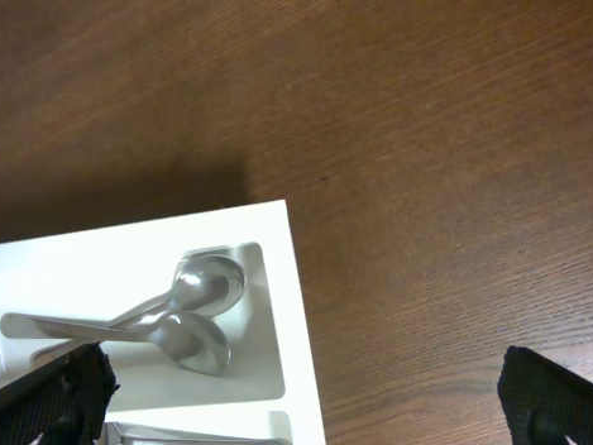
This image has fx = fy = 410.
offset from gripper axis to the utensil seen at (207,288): left: 6.3 centimetres, then down: 8.6 centimetres
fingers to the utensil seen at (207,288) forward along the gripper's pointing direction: 15.5 centimetres
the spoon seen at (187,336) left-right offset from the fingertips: left: 7.7 centimetres
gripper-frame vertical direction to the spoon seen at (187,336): down
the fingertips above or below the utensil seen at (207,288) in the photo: below
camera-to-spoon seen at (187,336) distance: 27.6 centimetres
